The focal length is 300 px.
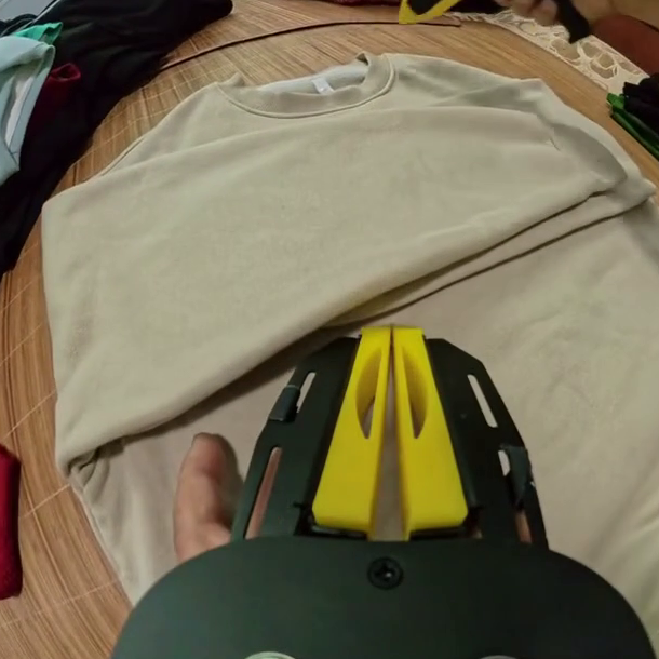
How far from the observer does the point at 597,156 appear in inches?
7.63

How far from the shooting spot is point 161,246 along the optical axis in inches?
6.77

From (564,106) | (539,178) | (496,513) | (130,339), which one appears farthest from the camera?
(564,106)

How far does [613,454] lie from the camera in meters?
0.122

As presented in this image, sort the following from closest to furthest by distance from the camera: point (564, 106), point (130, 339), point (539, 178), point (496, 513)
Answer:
point (496, 513)
point (130, 339)
point (539, 178)
point (564, 106)

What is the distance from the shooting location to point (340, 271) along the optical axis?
158 mm

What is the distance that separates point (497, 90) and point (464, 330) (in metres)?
0.329

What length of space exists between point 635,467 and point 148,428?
28.6 cm

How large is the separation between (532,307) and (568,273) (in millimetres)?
53

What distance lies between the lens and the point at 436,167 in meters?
0.192

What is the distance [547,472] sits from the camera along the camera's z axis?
4.94 inches

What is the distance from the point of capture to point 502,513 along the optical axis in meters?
0.054

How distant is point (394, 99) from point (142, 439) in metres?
0.361

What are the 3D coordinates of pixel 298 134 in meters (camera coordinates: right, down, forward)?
(-0.029, -0.152, 0.212)

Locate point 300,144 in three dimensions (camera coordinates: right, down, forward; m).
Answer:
(-0.026, -0.138, 0.206)

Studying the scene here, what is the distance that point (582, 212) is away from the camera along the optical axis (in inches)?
7.28

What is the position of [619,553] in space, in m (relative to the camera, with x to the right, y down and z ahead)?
(0.176, 0.146, 0.099)

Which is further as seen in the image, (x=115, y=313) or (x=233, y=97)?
(x=233, y=97)

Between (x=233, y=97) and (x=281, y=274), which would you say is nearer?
(x=281, y=274)

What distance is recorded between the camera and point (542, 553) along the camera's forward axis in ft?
0.130

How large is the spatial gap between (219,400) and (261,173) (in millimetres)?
146

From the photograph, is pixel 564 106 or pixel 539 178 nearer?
pixel 539 178

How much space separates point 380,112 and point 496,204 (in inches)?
5.18
